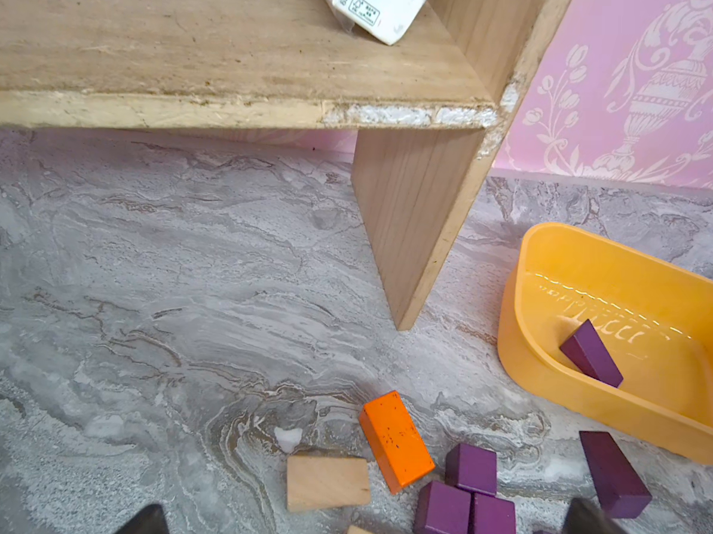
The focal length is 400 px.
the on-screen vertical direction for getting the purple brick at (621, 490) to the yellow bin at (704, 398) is up
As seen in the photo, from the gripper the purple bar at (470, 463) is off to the right.
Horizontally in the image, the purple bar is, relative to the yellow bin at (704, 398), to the left.
